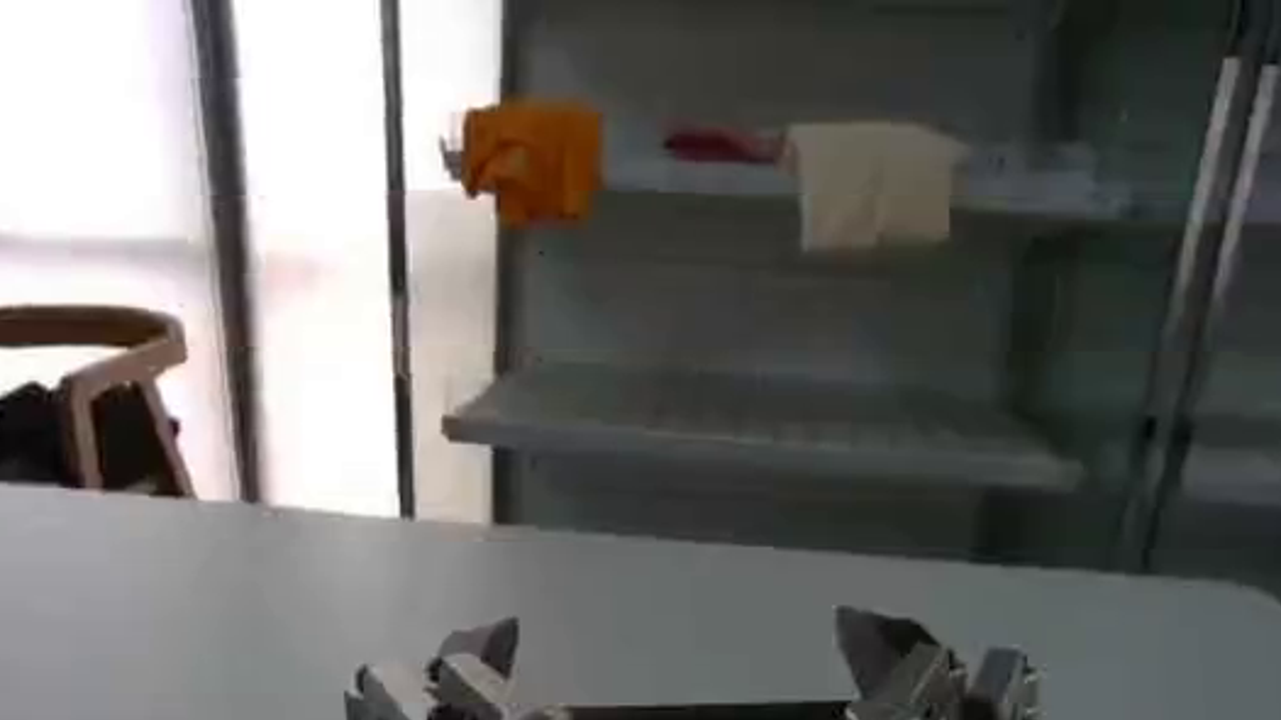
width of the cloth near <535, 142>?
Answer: 18.3 centimeters.
